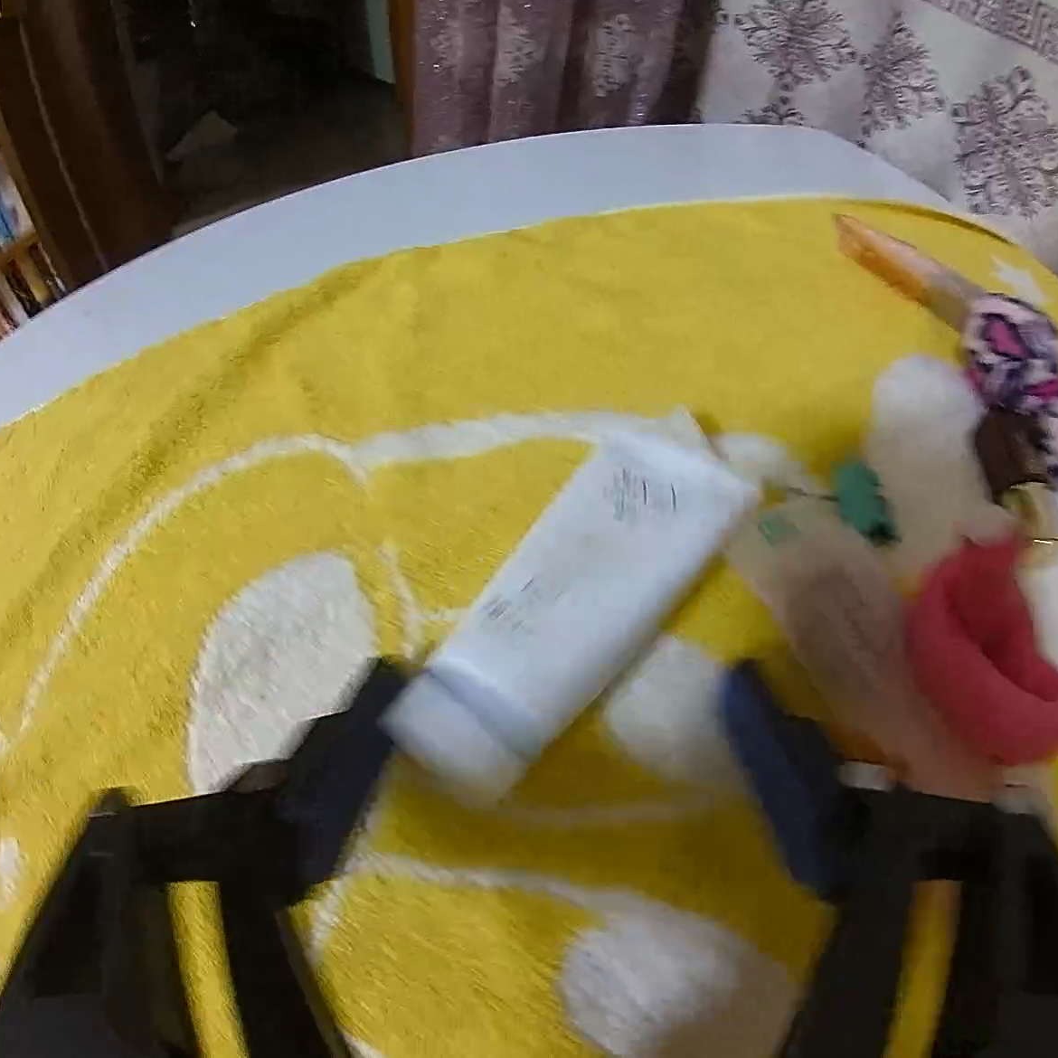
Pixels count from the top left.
[request] Which side of the image, left or right, is farther from the yellow towel at x=194, y=444?
1) right
2) left
[reply] 1
[request] Could the gripper sweep through the whole left half of the photo and hit the part of the yellow towel at x=194, y=444?
1) yes
2) no
[reply] 1
